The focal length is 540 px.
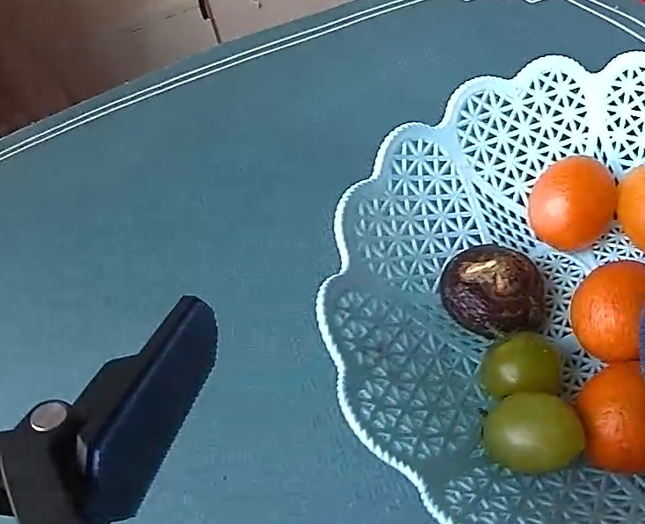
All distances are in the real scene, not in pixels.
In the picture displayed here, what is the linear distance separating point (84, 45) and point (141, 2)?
0.190 metres

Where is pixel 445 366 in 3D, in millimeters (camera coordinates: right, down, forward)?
(43, 39, 192)

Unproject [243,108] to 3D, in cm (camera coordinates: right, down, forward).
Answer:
(-5.6, -10.3, 36.0)

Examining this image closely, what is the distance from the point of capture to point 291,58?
39.1 cm

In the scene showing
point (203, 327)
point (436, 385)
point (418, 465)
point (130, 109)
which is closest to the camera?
point (203, 327)

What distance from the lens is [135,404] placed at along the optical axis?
0.088m

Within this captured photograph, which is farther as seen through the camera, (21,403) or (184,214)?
(184,214)

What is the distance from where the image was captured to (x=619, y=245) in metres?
0.211

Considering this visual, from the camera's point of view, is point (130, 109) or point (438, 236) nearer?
point (438, 236)

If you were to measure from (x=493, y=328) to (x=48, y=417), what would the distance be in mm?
152

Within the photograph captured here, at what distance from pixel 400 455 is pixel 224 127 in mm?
264

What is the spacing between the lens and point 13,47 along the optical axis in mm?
1172

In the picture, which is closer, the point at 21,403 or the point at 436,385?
the point at 436,385

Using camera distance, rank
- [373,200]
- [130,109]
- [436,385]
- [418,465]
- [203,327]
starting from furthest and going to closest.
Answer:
1. [130,109]
2. [373,200]
3. [436,385]
4. [418,465]
5. [203,327]

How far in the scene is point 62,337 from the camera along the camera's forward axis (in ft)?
0.867

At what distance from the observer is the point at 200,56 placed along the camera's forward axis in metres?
0.428

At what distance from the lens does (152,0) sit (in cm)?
121.2

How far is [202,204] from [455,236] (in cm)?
15.1

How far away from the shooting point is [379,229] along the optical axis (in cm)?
20.6

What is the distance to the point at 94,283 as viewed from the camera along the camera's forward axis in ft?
0.931

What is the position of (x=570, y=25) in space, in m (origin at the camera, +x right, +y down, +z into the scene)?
(0.177, -0.168, 0.334)

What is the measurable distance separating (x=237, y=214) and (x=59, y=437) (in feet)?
0.733

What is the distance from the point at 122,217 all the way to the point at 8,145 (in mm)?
201
